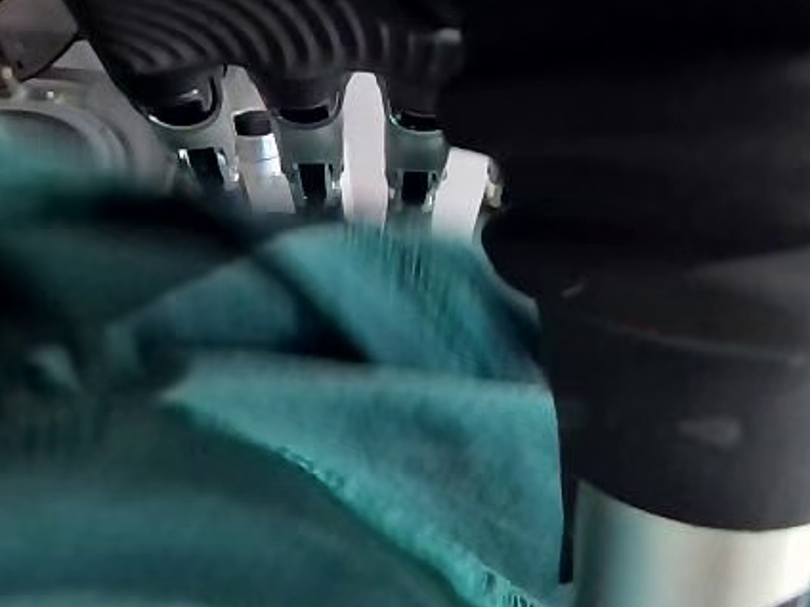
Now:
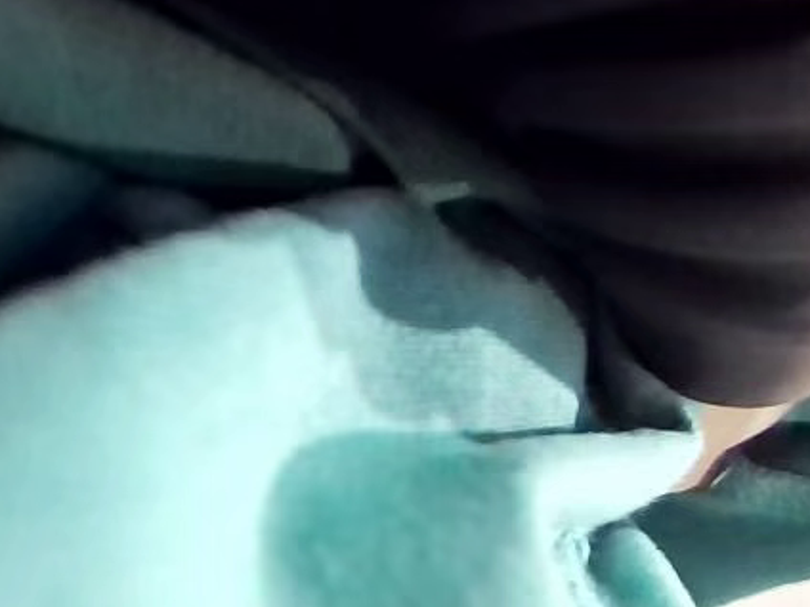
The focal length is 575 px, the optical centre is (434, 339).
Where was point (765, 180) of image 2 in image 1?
moved
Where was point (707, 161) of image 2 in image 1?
moved
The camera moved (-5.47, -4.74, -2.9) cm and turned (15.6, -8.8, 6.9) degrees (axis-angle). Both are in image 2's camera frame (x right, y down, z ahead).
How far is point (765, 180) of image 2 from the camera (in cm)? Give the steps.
In image 1: it moved, so can't triangulate
Depth by eye ≈ 5.5 cm
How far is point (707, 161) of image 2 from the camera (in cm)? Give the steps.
In image 1: it moved, so can't triangulate
Depth by eye ≈ 5.5 cm
